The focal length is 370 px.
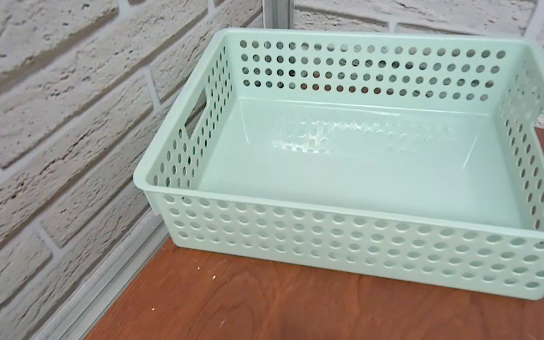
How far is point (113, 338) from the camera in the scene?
283 millimetres

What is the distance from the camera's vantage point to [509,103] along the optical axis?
1.358 feet

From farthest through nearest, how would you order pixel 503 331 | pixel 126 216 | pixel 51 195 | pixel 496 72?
pixel 496 72, pixel 126 216, pixel 51 195, pixel 503 331

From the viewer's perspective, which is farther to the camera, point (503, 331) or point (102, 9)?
point (102, 9)

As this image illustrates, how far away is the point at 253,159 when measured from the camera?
1.371 feet

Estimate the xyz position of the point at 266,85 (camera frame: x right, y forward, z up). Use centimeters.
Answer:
(-0.8, 48.6, 9.7)

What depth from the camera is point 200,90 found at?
0.387 meters

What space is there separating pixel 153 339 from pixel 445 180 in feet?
1.014

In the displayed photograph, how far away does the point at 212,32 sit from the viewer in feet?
1.456

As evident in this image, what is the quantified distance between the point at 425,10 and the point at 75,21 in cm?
37.6

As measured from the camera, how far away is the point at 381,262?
297 millimetres

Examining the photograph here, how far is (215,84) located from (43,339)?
0.290m

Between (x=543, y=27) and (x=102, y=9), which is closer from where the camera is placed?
(x=102, y=9)

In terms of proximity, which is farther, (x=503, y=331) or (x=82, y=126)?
(x=82, y=126)

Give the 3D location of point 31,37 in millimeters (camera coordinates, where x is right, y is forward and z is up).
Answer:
(-163, 260, 82)

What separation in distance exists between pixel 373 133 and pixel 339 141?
0.133ft

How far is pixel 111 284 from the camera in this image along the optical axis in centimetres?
34.2

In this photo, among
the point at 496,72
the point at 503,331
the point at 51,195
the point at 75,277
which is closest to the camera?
the point at 503,331

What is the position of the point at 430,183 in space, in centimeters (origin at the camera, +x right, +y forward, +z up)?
(15.9, 38.0, -1.5)

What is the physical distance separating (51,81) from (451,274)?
1.093 feet

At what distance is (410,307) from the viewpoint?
0.955 ft

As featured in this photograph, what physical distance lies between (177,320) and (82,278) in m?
0.124

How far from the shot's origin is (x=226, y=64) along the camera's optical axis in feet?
1.503
